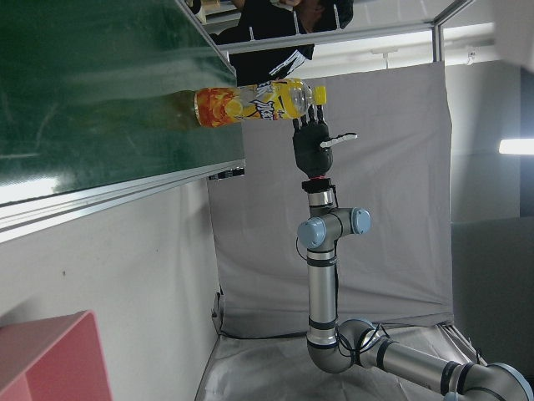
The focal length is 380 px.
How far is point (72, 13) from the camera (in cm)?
27.7
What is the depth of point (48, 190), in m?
0.235
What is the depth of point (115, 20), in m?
0.352
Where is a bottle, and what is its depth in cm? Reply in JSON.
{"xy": [286, 98], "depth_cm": 64.7}
